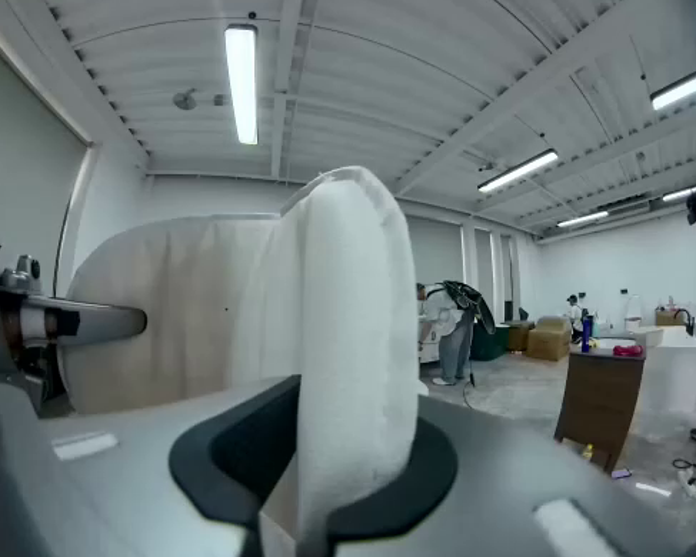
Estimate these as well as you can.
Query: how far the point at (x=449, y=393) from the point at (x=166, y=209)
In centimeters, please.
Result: Close to 407.3 centimeters.
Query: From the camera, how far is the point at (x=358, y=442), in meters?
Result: Depth: 0.065 meters.
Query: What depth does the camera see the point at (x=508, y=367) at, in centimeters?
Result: Depth: 264.4 centimeters.
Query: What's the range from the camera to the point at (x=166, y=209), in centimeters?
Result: It's roughly 216.2 centimeters from the lens.
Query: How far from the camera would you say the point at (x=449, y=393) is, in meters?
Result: The camera is 2.088 meters from the point at (x=449, y=393).
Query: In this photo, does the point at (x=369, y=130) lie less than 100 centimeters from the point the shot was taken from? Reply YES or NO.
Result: NO
